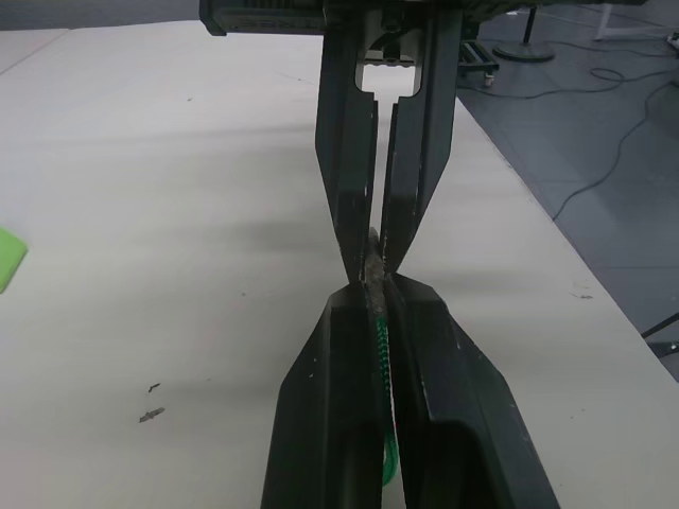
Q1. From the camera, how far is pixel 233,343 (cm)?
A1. About 14.6 cm from the camera.

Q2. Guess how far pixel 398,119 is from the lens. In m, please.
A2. It's roughly 0.105 m from the lens.

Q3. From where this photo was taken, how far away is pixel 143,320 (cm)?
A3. The depth is 15.5 cm.

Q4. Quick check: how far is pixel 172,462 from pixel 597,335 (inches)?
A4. The distance is about 5.6 in.

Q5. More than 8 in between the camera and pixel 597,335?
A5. no

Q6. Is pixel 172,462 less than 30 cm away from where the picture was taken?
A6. yes

